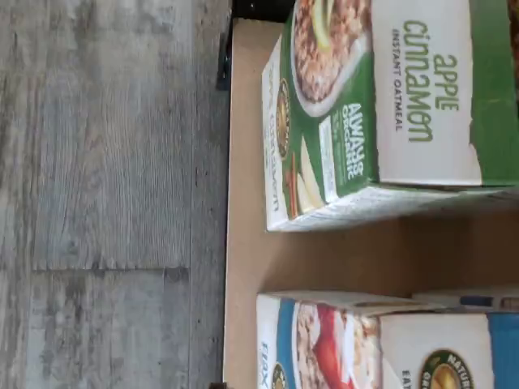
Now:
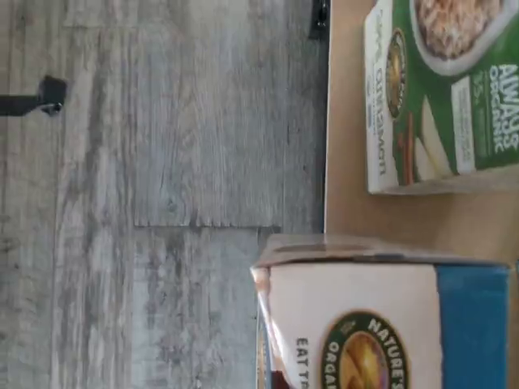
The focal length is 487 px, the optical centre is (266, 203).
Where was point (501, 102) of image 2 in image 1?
[350, 136]
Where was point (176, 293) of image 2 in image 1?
[75, 340]
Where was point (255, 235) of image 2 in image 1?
[162, 277]
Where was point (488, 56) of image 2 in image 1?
[341, 97]
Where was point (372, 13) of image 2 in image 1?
[267, 66]
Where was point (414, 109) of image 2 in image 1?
[296, 149]
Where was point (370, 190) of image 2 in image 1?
[268, 228]
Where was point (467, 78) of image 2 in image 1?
[328, 117]
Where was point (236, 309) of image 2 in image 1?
[139, 354]
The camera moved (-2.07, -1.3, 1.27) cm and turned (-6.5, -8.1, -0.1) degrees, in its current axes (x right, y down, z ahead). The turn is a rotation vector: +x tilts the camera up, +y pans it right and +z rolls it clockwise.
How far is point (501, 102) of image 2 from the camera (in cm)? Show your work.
Same point in image 1: (350, 136)
Lens distortion: small
With the camera's turn undone = (350, 136) rotated by (6.5, 8.1, 0.1) degrees = (426, 75)
Parallax in x = 426 - 501 = -75 px
Pixels from centre = 426 - 266 = 160 px
Depth = (focal length · move right - pixels from centre · move ahead) / parallax = (487 · (-2.07) - 160 · 1.27) / (-75) = (-1008.09 - 203.2) / (-75) = -1211.29 / (-75) = 16.2 cm
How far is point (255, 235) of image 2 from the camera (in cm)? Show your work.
Same point in image 1: (162, 277)
Lens distortion: small
With the camera's turn undone = (162, 277) rotated by (6.5, 8.1, 0.1) degrees = (233, 220)
Parallax in x = 233 - 255 = -22 px
Pixels from centre = 233 - 266 = -33 px
Depth = (focal length · move right - pixels from centre · move ahead) / parallax = (487 · (-2.07) - (-33) · 1.27) / (-22) = (-1008.09 - (-41.91)) / (-22) = -966.18 / (-22) = 43.9 cm
